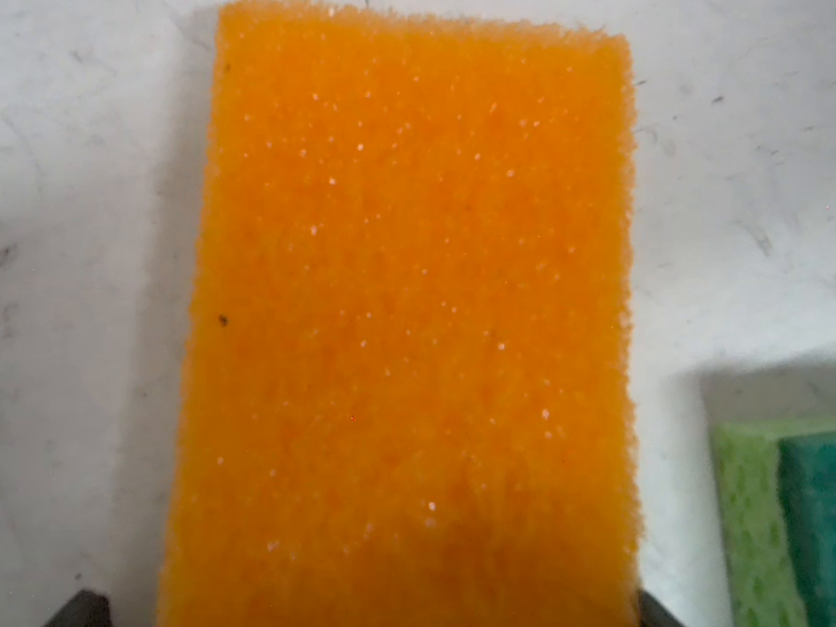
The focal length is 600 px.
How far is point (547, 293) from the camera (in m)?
0.092
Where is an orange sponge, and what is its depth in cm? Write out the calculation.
Pixel: (405, 358)
Edges: (182, 407), (631, 407)
Size in the image = 631 - 182 = 449 px
Physical size: about 6.7 cm
Depth = focal length * physical size / size in the image = 600 * 6.7 / 449 = 9.0 cm
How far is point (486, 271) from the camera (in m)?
0.092
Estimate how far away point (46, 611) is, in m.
0.098
